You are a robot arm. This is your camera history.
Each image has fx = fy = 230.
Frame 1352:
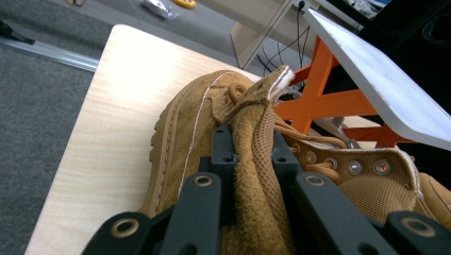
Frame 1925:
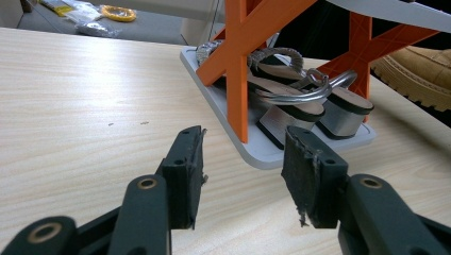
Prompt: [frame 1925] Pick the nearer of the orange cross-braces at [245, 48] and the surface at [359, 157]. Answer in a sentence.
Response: Of the orange cross-braces at [245, 48] and the surface at [359, 157], nearest the camera position is the orange cross-braces at [245, 48].

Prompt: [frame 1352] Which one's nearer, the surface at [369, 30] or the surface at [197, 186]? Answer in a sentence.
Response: For the surface at [369, 30] versus the surface at [197, 186], closer to the camera is the surface at [197, 186].

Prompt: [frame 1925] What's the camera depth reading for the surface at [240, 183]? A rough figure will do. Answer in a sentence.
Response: Along the camera's viewing axis, the surface at [240, 183] is 223 mm out.

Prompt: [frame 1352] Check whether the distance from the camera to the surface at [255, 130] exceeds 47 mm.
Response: Yes.

